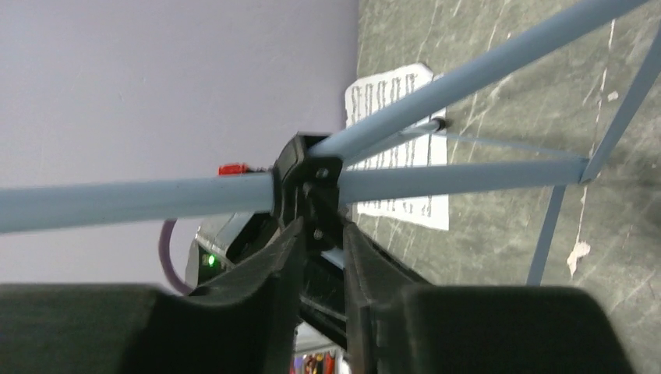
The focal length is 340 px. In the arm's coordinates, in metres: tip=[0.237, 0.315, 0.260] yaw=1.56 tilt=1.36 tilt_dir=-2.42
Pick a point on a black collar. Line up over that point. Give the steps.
Black collar: pixel (308, 175)
Spot straight below the gripper: (324, 227)
Error right in the image ≈ 0.004 m
Error up in the image ≈ 0.023 m
Image right, in the arm's axes = (cos(yaw), sin(yaw)) = (cos(1.56), sin(1.56)) = (0.011, 1.000)
Image up, in the arm's axes = (-sin(yaw), cos(yaw)) = (-1.000, 0.011)
Move = error right * image right + error up * image up = 0.004 * (0.011, 1.000) + 0.023 * (-1.000, 0.011) = (-0.023, 0.004) m
Goal = tip + move = (0.237, 0.315) + (-0.023, 0.004) = (0.214, 0.319) m
Distance to move = sqrt((-0.023)^2 + 0.004^2) = 0.023 m
Lined up already (within 0.02 m)? 0.023 >= 0.02, so no
